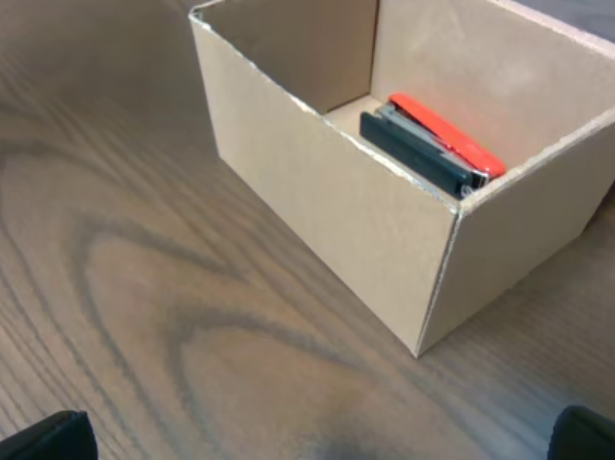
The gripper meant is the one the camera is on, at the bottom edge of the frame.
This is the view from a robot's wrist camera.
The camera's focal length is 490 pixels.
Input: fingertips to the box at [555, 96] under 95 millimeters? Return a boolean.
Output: False
